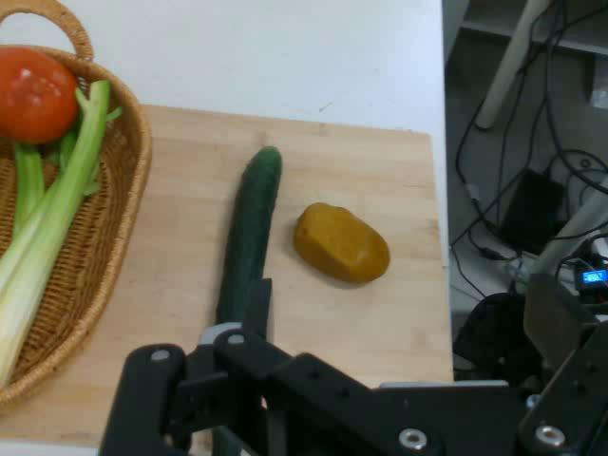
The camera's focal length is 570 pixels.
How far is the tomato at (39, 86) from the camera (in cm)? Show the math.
Physical span ≈ 8.3 cm
Edge pixels: (39, 51), (39, 143)
Span in pixels = 143 − 51 = 92 px
Distance = focal length × physical span ÷ span in pixels = 570 × 8.3 ÷ 92 = 51.4 cm
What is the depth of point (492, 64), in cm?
199.7
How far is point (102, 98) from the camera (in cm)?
53.8
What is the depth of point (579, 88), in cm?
194.3
